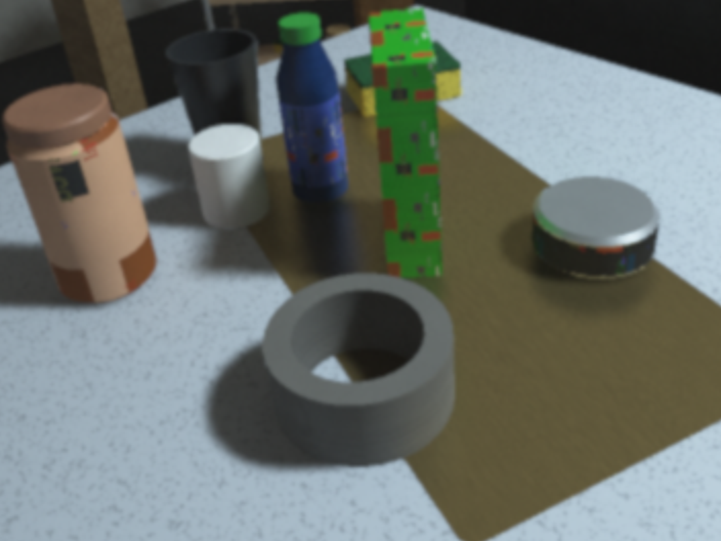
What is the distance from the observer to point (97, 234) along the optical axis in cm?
53.3

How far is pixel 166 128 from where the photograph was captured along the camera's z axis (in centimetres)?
78.6

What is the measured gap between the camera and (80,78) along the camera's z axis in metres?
2.24

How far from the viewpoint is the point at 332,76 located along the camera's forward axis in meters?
0.60

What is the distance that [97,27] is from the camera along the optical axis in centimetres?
199.5

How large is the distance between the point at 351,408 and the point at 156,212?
32.2cm

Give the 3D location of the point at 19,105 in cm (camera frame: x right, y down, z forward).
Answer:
(-22.4, -10.8, 51.4)

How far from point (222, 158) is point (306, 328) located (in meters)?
0.18

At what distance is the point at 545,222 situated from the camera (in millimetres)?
550

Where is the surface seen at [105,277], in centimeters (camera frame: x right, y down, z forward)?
(-17.7, 0.5, 55.4)

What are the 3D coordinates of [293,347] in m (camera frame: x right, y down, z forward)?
(-0.039, 0.044, 0.468)

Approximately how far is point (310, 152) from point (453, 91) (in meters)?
0.22

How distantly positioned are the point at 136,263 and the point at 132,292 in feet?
0.08

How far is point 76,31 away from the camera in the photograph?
208.7 cm

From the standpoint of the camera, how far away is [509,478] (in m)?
0.43

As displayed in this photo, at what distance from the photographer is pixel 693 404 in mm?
459
